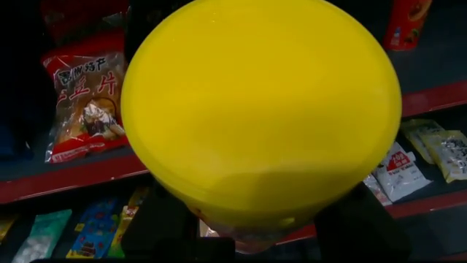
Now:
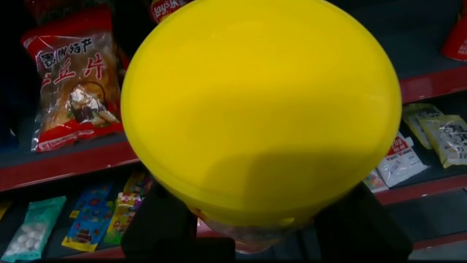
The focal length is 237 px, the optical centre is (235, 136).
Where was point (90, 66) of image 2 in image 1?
[103, 83]
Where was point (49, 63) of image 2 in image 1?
[65, 80]
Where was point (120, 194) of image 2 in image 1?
[125, 208]
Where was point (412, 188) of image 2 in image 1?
[416, 203]
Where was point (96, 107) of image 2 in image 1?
[107, 120]
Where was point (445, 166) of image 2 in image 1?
[448, 181]
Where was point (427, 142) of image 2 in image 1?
[430, 157]
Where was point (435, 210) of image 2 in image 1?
[443, 227]
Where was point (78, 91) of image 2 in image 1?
[91, 106]
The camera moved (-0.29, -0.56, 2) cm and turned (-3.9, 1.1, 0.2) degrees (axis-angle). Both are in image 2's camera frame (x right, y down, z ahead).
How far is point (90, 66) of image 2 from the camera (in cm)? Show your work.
Same point in image 1: (103, 83)
Lens distortion: small
Without the rotation = (103, 83) rotated by (3.9, -1.1, -0.2) degrees = (94, 66)
Parallax in x = 94 - 90 = 4 px, too small to triangulate
Estimated depth ~ 43.1 cm
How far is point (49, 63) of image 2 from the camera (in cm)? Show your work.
Same point in image 1: (65, 80)
Lens distortion: small
Without the rotation = (65, 80) rotated by (3.9, -1.1, -0.2) degrees = (54, 62)
Parallax in x = 54 - 49 = 5 px, too small to triangulate
Estimated depth ~ 45.9 cm
